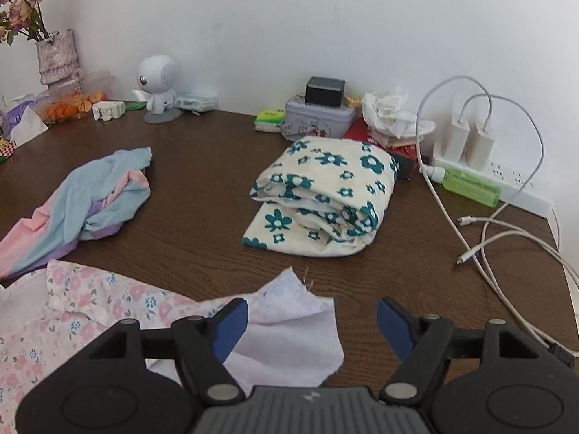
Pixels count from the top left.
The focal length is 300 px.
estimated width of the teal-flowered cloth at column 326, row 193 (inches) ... 5.7
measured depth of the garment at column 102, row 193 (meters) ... 0.302
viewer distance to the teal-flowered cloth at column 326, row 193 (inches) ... 11.2
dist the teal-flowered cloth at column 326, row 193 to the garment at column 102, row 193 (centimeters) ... 26.9
